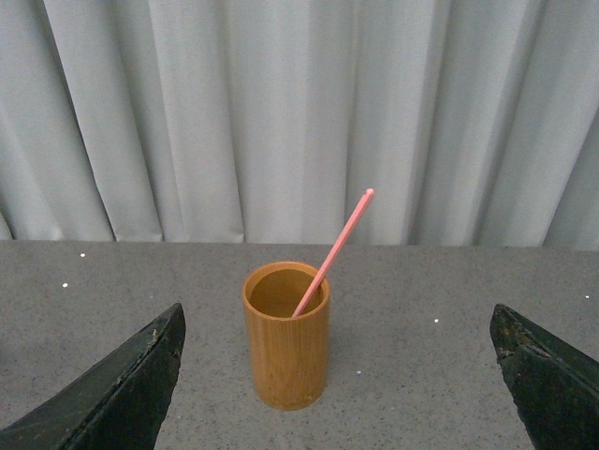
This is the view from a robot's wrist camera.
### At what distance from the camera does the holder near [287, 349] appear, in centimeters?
Around 33.2 centimeters.

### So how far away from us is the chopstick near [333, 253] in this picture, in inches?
Roughly 13.5 inches from the viewpoint.

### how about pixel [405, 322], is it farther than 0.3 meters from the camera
Yes

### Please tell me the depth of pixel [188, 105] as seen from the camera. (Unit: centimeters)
50.8 centimeters, roughly.

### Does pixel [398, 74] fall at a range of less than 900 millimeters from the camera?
Yes

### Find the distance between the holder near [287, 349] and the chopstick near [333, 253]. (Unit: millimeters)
About 95 millimeters, straight-line.

